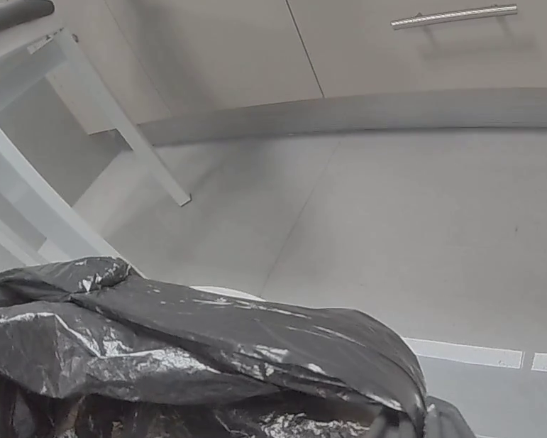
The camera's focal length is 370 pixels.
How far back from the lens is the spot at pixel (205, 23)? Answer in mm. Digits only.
570
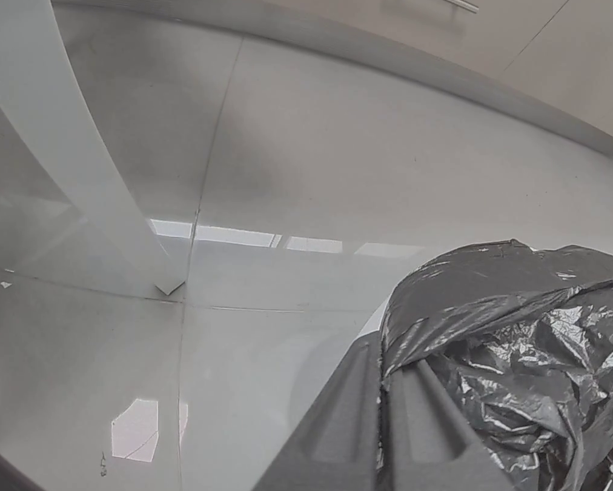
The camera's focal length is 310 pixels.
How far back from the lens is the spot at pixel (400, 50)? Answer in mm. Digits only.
505
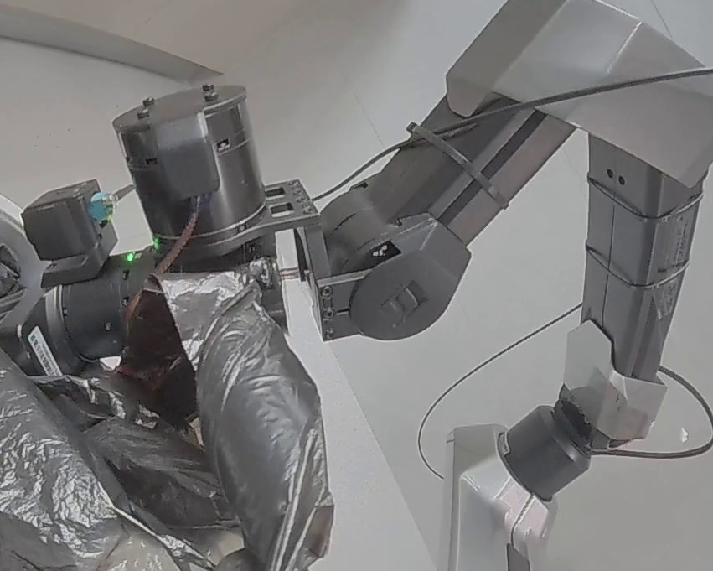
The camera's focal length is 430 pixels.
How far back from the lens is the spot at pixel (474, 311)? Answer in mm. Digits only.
1166
